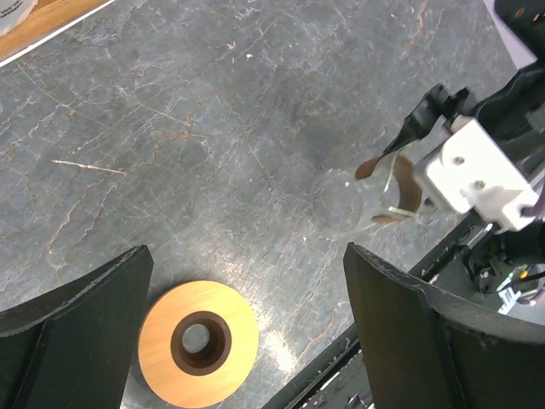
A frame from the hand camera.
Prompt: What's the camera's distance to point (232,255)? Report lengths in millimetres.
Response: 409 mm.

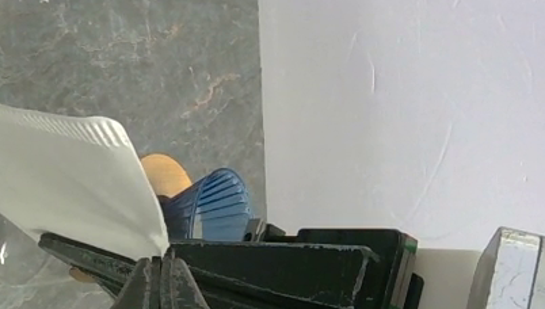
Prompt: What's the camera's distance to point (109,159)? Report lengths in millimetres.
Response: 166 mm.

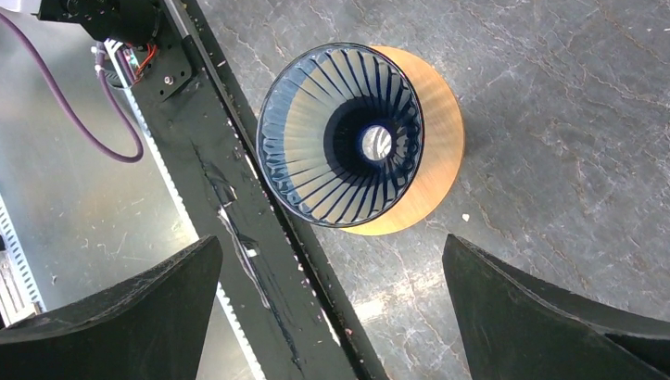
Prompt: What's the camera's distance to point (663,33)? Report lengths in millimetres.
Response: 308 mm.

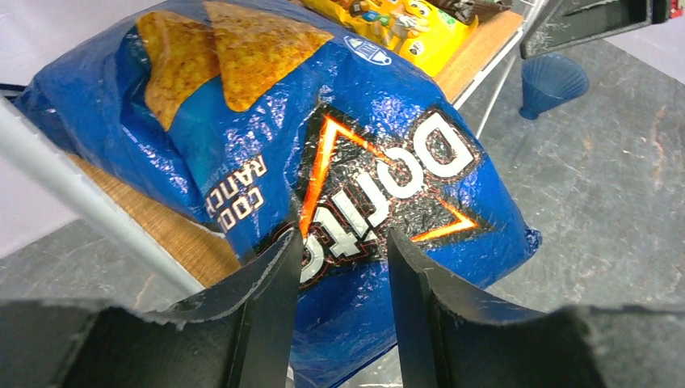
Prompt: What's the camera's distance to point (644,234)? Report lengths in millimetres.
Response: 460 mm.

